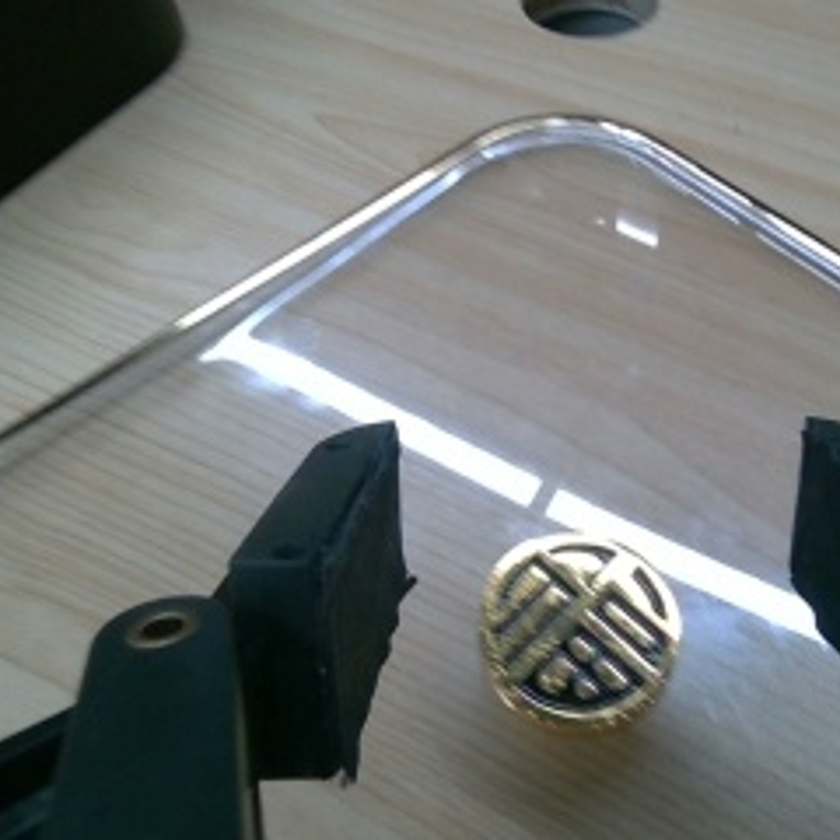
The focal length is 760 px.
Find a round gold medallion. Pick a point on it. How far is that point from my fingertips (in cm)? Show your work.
Where the fingertips would meet: at (593, 478), depth ≈ 11.2 cm
Round gold medallion: at (579, 631), depth ≈ 12.9 cm
Ahead = object depth - fingertip depth = 12.9 - 11.2 = 1.7 cm
Right of the fingertips ≈ -0.1 cm
Down from the fingertips ≈ 2.7 cm
Distance = √(ahead² + right² + down²) = √(1.7² + (-0.1)² + 2.7²) = 3.2 cm
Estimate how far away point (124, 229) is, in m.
0.21
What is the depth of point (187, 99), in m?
0.25
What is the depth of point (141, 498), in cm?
17.0
